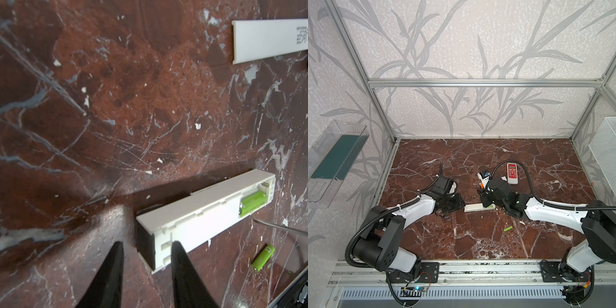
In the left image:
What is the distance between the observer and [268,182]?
6.92 inches

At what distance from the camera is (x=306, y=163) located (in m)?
0.288

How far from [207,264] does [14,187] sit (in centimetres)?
18.5

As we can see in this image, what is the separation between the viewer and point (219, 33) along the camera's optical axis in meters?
0.134

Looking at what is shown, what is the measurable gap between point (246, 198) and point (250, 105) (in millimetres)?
84

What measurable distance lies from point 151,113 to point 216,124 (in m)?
0.067

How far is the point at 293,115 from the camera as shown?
22.8cm

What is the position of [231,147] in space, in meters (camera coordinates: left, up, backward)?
(-0.074, 0.006, -0.169)

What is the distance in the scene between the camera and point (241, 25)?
0.139m

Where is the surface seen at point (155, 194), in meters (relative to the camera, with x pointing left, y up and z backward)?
(-0.001, -0.028, -0.128)

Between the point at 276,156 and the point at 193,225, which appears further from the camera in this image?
the point at 276,156

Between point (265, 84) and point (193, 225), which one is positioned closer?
point (193, 225)

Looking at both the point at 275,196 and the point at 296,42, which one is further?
the point at 275,196

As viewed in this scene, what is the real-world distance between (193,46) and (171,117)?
49 mm

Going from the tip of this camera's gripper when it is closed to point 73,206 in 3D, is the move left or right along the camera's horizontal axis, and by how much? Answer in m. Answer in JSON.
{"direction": "left", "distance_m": 0.042}

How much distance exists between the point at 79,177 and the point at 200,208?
85 mm

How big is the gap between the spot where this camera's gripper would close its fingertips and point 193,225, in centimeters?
4.3

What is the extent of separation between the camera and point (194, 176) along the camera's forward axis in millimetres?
147

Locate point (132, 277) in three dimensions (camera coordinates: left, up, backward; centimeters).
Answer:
(1.6, -8.7, -13.0)

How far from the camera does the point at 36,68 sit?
7.6cm

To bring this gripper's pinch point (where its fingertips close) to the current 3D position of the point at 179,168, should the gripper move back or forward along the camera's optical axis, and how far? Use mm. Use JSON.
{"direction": "forward", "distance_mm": 42}

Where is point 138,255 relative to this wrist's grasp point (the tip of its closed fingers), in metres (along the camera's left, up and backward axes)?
(0.007, -0.021, -0.035)

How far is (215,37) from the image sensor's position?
0.131m

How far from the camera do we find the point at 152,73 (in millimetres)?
109

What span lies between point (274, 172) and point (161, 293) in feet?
0.628

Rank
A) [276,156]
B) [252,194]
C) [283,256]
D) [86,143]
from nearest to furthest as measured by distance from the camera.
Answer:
[86,143], [252,194], [276,156], [283,256]

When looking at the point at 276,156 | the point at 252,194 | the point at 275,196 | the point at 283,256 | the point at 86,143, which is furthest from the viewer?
the point at 283,256
